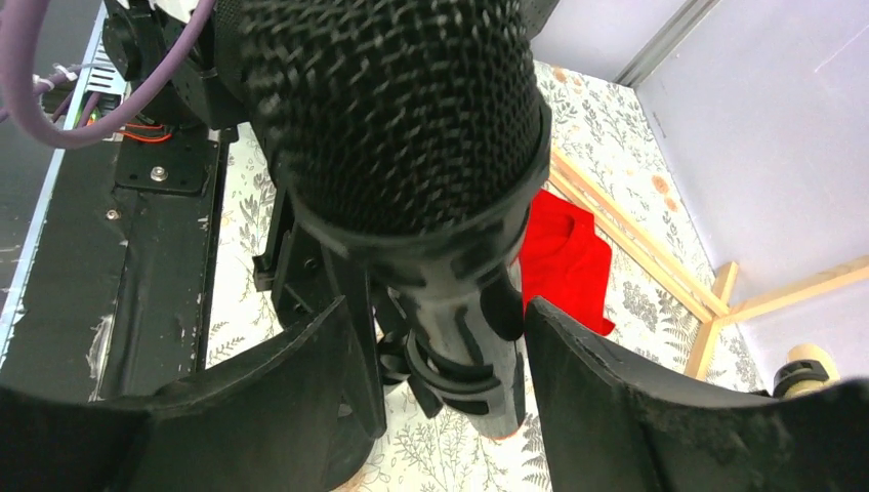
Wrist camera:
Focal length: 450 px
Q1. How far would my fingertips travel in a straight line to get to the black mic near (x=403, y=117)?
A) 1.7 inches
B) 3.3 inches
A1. B)

